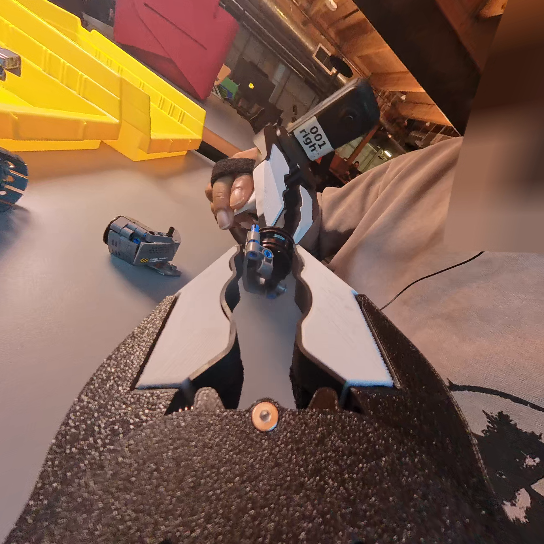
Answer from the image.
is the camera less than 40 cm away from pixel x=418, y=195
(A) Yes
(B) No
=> A
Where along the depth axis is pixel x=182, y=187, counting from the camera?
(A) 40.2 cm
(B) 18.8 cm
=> A
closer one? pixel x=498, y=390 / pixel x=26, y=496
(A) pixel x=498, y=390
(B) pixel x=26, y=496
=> B
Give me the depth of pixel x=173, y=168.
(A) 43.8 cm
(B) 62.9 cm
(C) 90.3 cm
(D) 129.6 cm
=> A
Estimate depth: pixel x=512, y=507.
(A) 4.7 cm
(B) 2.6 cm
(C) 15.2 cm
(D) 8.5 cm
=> C
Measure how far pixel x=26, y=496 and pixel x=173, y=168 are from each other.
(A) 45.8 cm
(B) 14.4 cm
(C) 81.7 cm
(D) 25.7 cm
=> A
